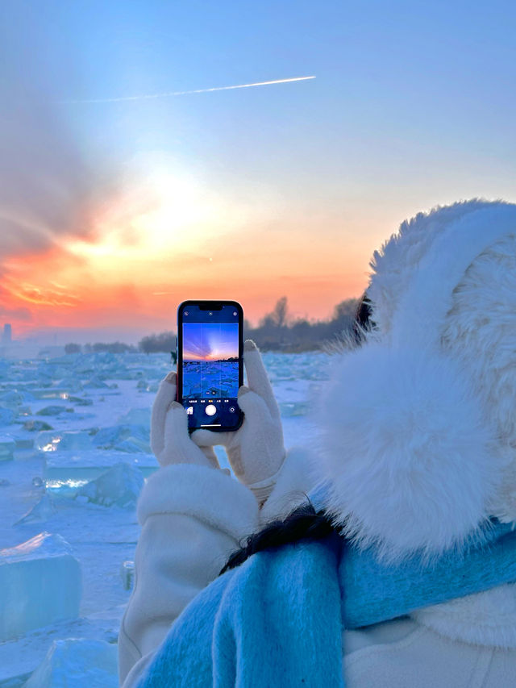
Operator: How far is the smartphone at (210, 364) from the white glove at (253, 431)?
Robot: about 10.0 centimeters
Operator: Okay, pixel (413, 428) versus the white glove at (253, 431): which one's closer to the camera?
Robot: pixel (413, 428)
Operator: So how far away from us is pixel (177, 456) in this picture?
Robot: about 77.0 centimeters
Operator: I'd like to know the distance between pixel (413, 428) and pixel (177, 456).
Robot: about 33.5 centimeters
